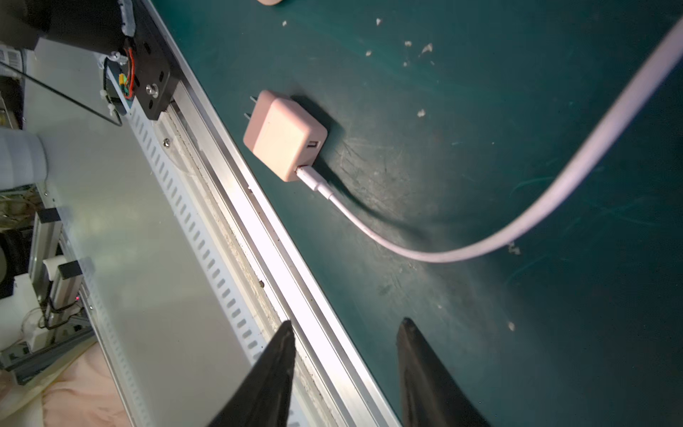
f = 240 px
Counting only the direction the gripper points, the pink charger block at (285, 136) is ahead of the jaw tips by 0.092 m.
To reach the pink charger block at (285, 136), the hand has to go left.
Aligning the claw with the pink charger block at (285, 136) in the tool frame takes 0.038 m to the left and 0.053 m up.
